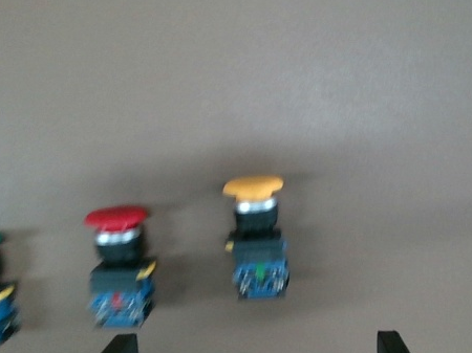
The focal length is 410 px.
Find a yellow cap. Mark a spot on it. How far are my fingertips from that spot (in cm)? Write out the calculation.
Where the fingertips would meet: pixel (258, 339), depth ~ 16.4 cm
Yellow cap: pixel (257, 188), depth ~ 26.4 cm
Ahead = object depth - fingertip depth = 26.4 - 16.4 = 10.0 cm
Right of the fingertips ~ -0.7 cm
Down from the fingertips ~ -6.3 cm
Distance = sqrt(ahead**2 + right**2 + down**2) = sqrt(10.0**2 + (-0.7)**2 + (-6.3)**2) = 11.8 cm
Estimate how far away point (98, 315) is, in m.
0.28
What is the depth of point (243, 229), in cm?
27.0
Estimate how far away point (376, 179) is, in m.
0.29
